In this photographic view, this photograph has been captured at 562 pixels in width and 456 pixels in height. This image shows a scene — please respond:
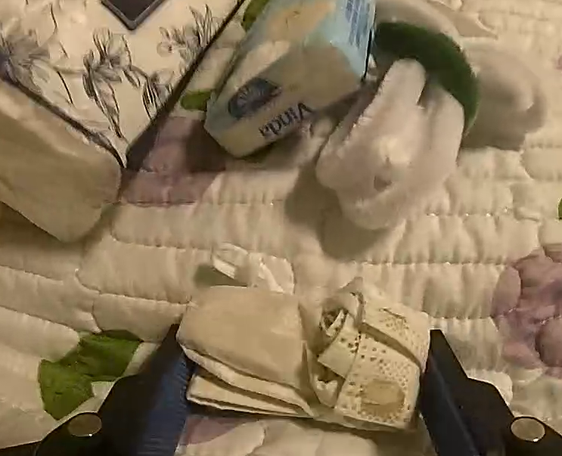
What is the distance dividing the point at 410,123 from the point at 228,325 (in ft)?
0.213

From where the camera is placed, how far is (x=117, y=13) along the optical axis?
0.108 metres

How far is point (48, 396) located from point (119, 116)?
83mm

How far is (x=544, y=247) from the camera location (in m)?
0.117

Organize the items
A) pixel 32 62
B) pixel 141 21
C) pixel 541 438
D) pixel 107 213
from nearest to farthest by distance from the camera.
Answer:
pixel 541 438
pixel 32 62
pixel 141 21
pixel 107 213

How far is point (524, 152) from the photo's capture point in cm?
13.5

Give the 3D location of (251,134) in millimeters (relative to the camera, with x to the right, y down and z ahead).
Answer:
(-9, -27, 132)

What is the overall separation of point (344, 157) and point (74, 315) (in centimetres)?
9.1

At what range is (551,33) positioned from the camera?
169mm

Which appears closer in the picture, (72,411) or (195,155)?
(72,411)

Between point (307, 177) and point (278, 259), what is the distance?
1.04 inches

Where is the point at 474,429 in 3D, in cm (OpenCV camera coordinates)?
(3.4, 3.7, 7.4)

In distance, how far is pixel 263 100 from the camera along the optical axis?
4.77 inches

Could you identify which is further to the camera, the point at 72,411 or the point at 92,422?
the point at 72,411

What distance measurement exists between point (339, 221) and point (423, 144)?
3.2 centimetres

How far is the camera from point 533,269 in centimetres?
11.5

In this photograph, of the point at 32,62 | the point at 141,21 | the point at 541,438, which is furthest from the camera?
the point at 141,21

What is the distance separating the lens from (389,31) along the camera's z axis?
12.3cm

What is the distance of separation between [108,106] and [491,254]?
0.106 m

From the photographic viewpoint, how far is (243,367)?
0.328 feet

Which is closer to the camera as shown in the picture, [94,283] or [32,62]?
[32,62]

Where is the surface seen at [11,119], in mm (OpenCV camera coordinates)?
(-63, -24, 93)

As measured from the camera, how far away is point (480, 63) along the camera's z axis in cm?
11.9
